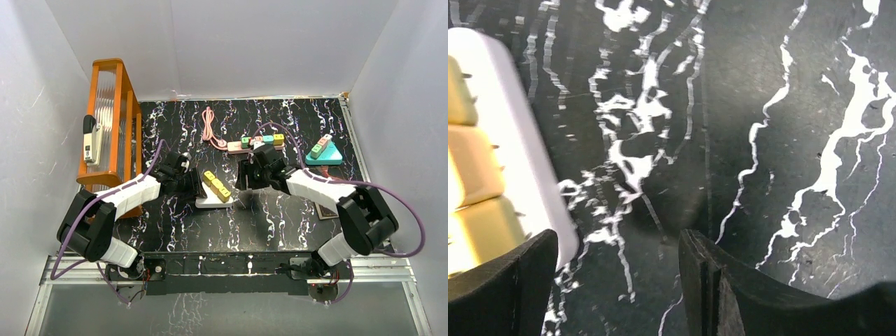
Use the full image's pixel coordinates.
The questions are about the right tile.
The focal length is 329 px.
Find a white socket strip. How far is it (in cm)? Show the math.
Position in the image: (522, 153)
Edges: (462, 28), (569, 260)
Apparent size = sqrt((569 - 462)^2 + (260 - 28)^2) = 255 px
True size: about 15.1 cm
Distance from the camera = focal length * true size / apparent size = 329 * 15.1 / 255 = 19.5 cm
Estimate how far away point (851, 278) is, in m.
0.16
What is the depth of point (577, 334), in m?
0.24
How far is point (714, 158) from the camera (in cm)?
17.6
